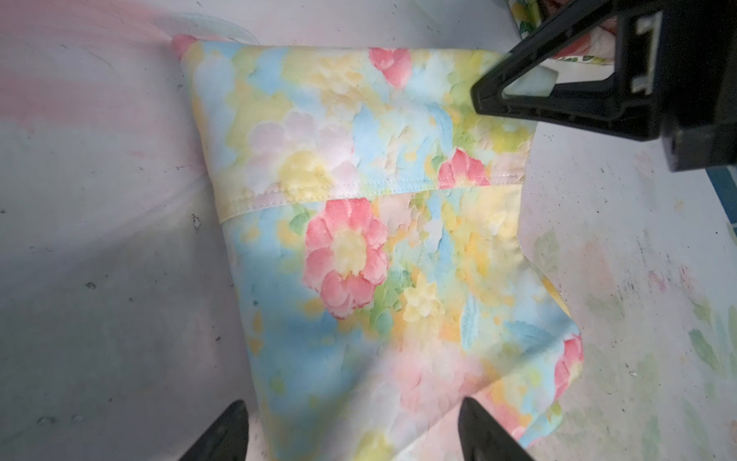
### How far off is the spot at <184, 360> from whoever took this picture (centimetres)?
12.0

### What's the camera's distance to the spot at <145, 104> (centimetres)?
13.8

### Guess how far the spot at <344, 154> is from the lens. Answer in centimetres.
12.9

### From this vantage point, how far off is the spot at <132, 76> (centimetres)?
13.8

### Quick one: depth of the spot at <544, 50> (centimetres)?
12.7

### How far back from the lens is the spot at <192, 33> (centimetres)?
15.7

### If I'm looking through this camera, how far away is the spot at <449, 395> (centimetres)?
12.8

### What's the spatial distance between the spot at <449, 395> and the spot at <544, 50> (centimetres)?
14.5

